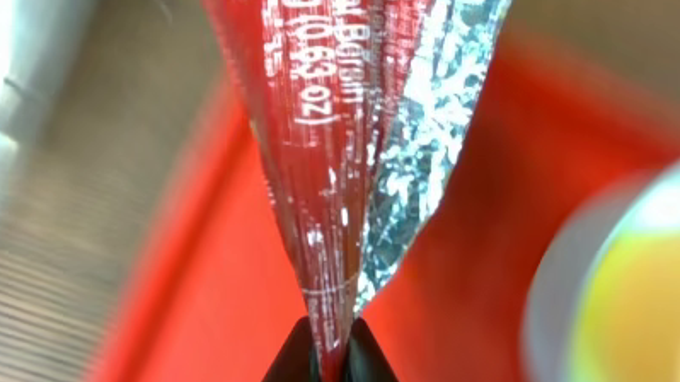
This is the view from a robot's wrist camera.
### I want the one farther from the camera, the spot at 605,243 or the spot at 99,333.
The spot at 99,333

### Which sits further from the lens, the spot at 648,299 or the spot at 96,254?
The spot at 96,254

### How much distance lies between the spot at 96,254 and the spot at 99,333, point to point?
1.0 inches

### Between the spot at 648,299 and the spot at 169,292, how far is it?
5.3 inches

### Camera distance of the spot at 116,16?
6.9 inches

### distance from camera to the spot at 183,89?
7.0 inches

